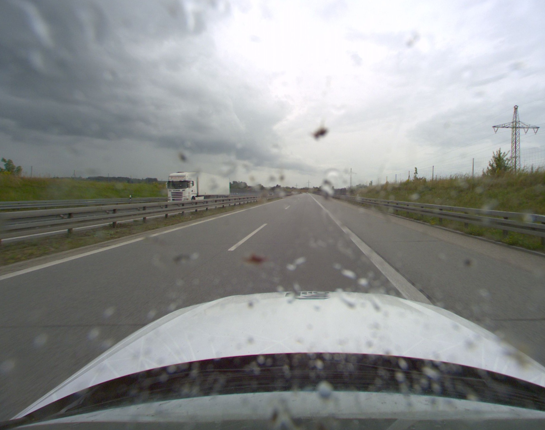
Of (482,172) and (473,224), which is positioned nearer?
(473,224)

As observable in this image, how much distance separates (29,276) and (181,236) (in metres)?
4.53

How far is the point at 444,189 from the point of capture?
16.5 m

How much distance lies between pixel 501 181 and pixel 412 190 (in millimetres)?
10044

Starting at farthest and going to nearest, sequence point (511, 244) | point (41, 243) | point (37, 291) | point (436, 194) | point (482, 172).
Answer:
point (436, 194), point (482, 172), point (41, 243), point (511, 244), point (37, 291)

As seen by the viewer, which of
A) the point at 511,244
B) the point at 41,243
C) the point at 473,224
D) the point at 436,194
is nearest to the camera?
the point at 511,244

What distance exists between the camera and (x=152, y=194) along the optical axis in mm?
44174

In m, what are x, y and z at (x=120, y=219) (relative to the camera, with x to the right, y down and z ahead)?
(-5.91, 0.11, 11.48)

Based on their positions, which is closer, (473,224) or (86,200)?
(473,224)

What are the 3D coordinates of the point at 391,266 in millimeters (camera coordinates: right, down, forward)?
(2384, 1010, 5199)

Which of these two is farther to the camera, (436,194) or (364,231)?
(436,194)

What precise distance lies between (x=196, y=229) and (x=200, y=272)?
677 cm

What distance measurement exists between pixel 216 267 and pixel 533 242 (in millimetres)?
7875

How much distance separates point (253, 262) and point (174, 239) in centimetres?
445

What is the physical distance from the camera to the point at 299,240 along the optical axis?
8.44m

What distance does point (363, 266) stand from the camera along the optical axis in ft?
17.7

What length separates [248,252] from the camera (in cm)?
716

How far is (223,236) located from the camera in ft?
32.2

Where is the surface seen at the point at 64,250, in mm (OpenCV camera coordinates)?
(-5577, 901, 8178)

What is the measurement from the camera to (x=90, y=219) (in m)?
10.0

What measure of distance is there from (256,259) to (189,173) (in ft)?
101

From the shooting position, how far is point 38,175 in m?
29.4

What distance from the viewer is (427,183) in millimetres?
20315
